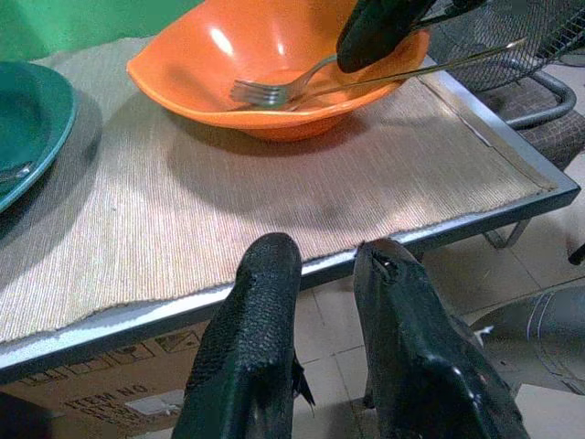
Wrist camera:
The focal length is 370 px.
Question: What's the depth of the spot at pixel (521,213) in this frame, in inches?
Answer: It's about 7.9 in away.

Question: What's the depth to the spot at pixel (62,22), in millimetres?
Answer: It's roughly 347 mm from the lens.

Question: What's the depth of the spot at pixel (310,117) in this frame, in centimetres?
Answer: Looks like 17.4 cm.

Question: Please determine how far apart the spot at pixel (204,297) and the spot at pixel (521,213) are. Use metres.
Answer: The distance is about 0.176 m.

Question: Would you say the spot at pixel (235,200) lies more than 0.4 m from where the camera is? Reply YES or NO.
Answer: NO.

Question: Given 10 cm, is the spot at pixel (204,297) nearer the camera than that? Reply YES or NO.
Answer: NO.

